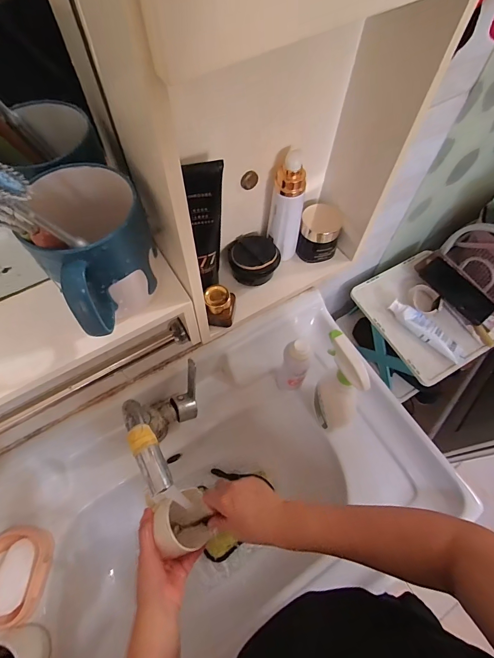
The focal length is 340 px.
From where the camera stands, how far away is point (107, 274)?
0.25 m

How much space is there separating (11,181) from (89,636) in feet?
2.21

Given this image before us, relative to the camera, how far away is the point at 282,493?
688 millimetres

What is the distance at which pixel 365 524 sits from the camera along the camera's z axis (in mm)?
385

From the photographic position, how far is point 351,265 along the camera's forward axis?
781 millimetres

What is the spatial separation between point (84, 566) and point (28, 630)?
0.11 meters

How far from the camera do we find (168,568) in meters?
0.49

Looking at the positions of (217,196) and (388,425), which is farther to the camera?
(388,425)

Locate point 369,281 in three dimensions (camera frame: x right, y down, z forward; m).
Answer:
(0.283, -0.110, 0.796)

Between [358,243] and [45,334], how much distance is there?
364 millimetres

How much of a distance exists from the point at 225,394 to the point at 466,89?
61.4 cm

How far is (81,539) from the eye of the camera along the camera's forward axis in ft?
1.94

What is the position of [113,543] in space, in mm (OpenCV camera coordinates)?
(-232, 372, 595)

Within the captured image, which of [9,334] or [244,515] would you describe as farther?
[244,515]

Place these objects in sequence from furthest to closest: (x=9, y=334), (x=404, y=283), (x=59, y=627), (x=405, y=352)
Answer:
(x=404, y=283) → (x=405, y=352) → (x=59, y=627) → (x=9, y=334)

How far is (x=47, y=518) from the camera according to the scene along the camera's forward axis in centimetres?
58.0

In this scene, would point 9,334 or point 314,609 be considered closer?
point 9,334

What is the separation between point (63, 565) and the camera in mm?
572

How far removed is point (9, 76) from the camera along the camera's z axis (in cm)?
54.8

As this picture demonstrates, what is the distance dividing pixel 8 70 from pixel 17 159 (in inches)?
16.07

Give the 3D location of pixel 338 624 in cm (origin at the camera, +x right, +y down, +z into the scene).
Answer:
(10.3, 33.1, 38.4)

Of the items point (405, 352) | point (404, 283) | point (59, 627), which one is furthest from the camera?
point (404, 283)

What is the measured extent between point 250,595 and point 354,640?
26.6cm
